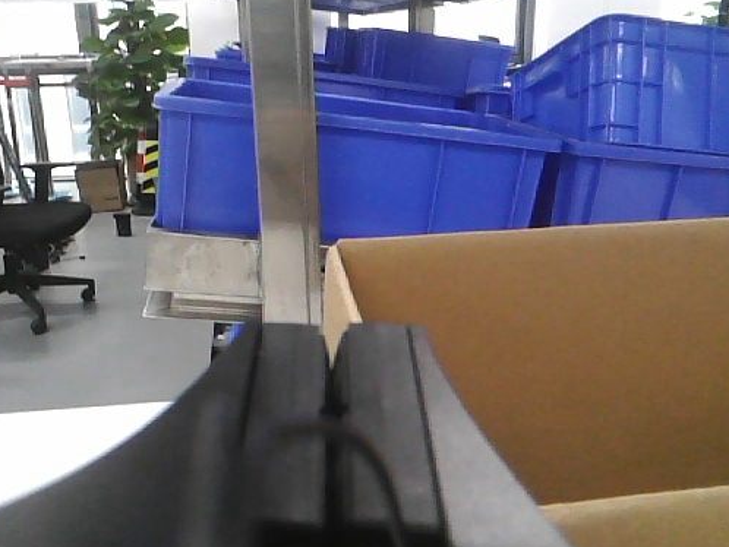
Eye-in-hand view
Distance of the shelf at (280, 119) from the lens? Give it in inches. 27.5 inches.
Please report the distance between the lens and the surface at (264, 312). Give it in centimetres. 77.2 centimetres.
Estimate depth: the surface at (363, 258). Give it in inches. 15.9 inches.
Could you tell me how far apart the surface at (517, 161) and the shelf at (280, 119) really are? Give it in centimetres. 29.1 centimetres.
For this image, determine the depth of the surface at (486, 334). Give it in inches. 17.0 inches.
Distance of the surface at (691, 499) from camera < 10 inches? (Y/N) Y.
